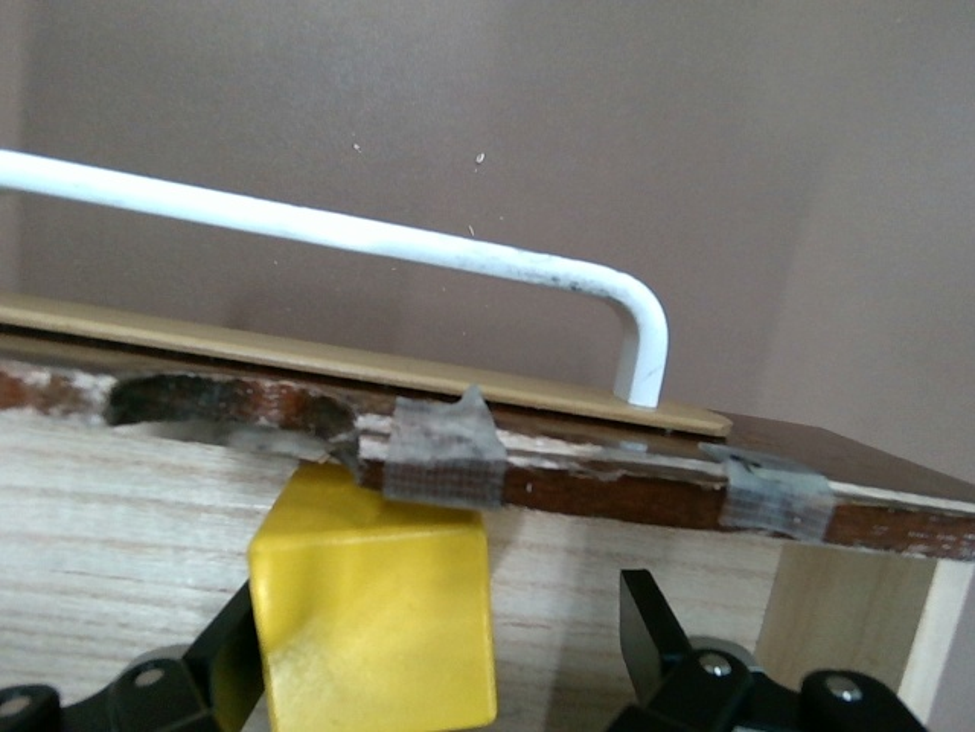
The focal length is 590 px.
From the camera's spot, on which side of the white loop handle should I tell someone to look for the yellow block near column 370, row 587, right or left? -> Right.
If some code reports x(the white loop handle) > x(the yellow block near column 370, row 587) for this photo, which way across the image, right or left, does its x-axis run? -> Left.
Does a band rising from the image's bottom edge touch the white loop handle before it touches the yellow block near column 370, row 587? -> No.
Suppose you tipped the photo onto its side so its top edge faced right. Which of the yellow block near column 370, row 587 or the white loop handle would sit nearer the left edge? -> The yellow block.
